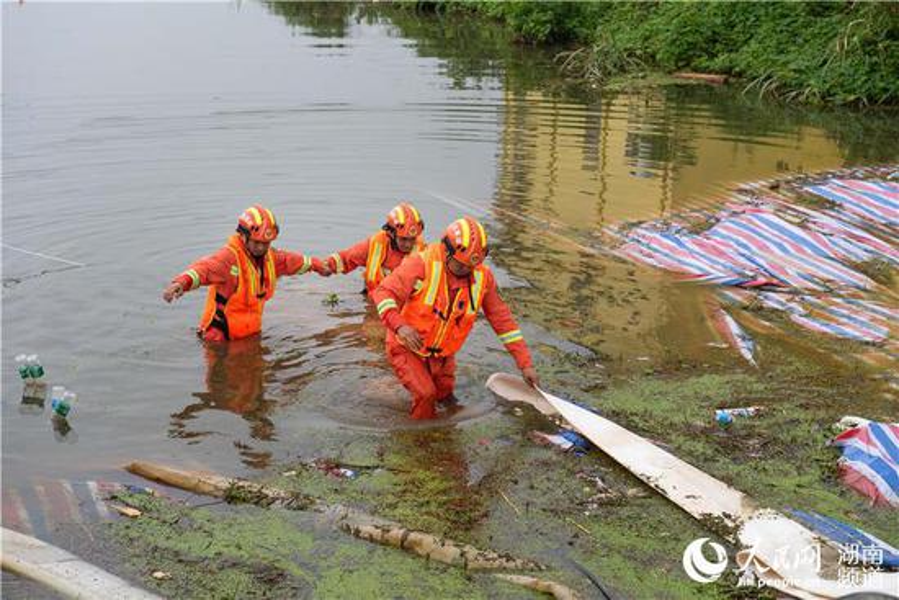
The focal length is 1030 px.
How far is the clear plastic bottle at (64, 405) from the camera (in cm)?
828.9
